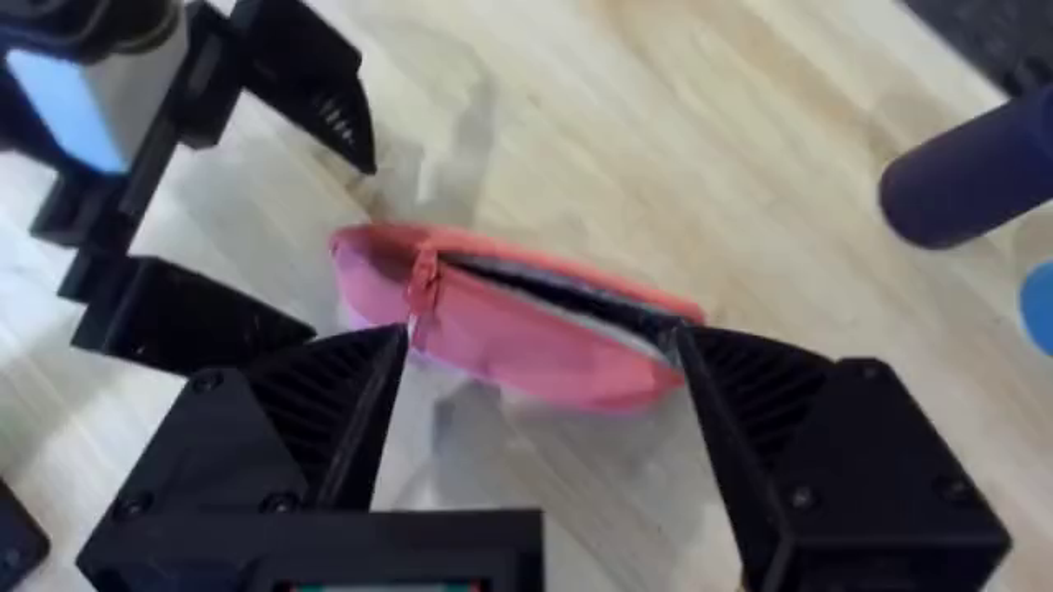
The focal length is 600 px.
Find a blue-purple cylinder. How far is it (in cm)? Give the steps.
Pixel: (971, 165)
Edges: (957, 127), (1003, 222)
Size in the image = √((1003 − 957)² + (222 − 127)²) = 106 px
True size ≈ 6.5 cm
Distance = focal length × true size / size in the image = 600 × 6.5 / 106 = 36.8 cm
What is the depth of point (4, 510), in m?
0.378
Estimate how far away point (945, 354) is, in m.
0.416
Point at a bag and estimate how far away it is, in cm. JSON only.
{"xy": [512, 331], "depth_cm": 33.5}
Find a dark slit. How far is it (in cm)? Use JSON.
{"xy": [560, 291], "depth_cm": 32.9}
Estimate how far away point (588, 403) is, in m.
0.345
